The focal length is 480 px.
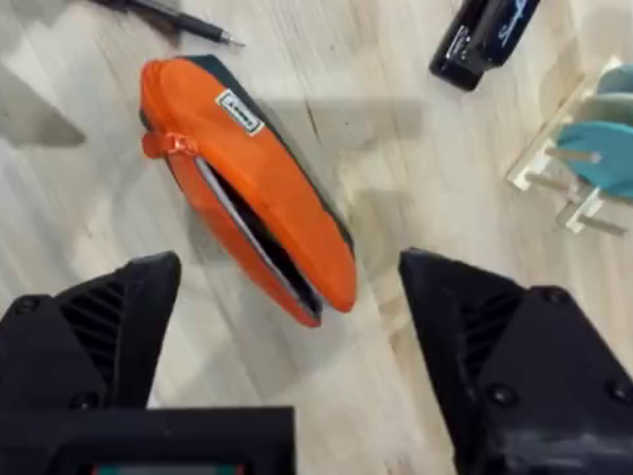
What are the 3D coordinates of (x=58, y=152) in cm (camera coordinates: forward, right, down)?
(37.4, -20.7, -6.8)

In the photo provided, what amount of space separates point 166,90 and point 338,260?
17.0 cm

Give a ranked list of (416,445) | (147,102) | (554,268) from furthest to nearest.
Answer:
(416,445) → (554,268) → (147,102)

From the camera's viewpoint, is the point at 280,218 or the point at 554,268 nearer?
the point at 280,218

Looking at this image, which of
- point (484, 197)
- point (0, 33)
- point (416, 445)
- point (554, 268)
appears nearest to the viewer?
point (0, 33)

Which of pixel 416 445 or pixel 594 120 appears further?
pixel 416 445

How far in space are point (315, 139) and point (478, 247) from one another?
181mm

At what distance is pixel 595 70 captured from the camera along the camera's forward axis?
414mm

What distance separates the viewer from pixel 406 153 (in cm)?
41.8

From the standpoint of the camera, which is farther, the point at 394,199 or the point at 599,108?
the point at 394,199

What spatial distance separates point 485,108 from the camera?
0.42 metres

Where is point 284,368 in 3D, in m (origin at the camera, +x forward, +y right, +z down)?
(0.460, -0.031, 0.125)

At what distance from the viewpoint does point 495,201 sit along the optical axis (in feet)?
1.45

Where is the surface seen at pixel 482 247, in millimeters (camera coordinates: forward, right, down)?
(453, 151, 9)

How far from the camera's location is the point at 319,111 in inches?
15.63

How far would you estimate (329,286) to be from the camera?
34.3cm

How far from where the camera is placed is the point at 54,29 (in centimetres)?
35.0

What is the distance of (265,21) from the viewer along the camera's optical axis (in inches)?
14.64

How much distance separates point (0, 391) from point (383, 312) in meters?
0.38

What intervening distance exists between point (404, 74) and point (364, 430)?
0.34 metres

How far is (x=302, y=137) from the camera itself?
0.40 metres

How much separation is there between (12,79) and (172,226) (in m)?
0.17

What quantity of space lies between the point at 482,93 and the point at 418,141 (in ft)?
0.21
